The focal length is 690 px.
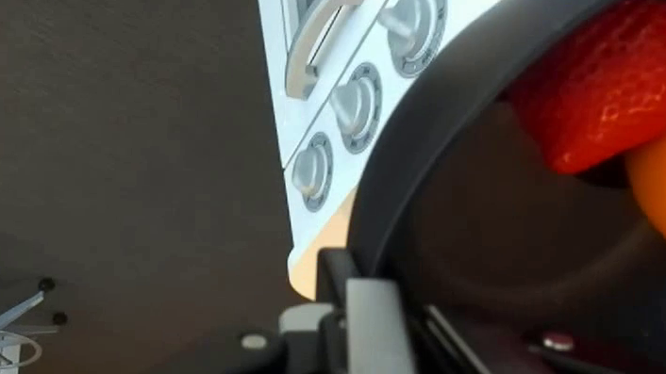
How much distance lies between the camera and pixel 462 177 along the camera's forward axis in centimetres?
21.1

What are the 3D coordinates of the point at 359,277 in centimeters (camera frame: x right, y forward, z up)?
(0.5, 15.2, -2.0)

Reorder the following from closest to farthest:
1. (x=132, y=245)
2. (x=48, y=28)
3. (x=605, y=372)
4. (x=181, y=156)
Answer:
(x=605, y=372) < (x=48, y=28) < (x=181, y=156) < (x=132, y=245)

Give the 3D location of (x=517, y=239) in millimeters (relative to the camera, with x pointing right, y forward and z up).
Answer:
(57, 229, -17)

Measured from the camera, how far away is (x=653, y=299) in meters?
0.238

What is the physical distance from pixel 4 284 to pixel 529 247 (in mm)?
3084

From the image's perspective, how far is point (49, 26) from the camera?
175.0cm

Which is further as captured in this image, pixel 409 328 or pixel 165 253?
pixel 165 253

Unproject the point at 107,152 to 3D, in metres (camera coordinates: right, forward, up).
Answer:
(-0.754, 2.236, 0.118)

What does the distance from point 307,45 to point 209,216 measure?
7.362ft

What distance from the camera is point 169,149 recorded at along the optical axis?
2273 mm

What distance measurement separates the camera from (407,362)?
10.7cm

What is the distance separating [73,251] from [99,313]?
0.647 metres

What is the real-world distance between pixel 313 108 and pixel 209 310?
306.2 cm

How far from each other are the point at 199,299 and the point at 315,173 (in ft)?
9.671

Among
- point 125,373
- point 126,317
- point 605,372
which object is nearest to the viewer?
point 605,372

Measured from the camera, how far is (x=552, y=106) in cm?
18.6

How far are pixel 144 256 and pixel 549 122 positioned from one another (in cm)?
283.4

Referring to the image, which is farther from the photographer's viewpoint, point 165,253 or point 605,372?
point 165,253

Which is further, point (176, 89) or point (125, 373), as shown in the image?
point (125, 373)

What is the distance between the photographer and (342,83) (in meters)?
0.477

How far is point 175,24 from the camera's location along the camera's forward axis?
71.70 inches

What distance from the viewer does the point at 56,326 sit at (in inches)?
126.96
